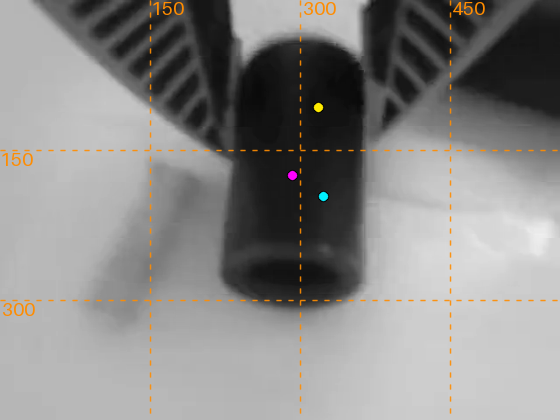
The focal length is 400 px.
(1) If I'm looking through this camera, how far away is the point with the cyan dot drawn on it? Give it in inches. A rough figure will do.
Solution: 4 in
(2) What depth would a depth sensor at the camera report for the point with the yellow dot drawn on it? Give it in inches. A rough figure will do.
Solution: 4 in
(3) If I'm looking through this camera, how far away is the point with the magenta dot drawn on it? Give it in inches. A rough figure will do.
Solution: 4 in
